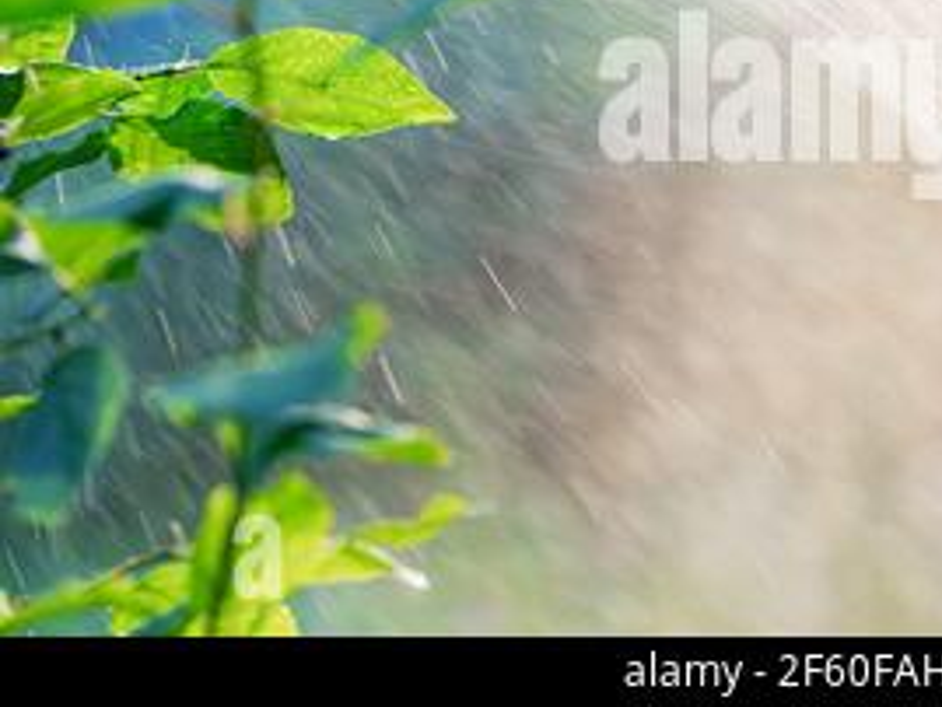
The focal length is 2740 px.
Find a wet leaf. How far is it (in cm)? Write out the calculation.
Pixel: (323, 85)
Edges: (208, 64), (453, 113)
Size in pixels = √((453 - 208)² + (113 - 64)²) = 250 px
True size ≈ 4.7 cm
Depth = focal length · true size / size in pixels = 2740 · 4.7 / 250 = 51.5 cm
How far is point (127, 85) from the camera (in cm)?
53.3
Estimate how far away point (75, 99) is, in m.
0.527
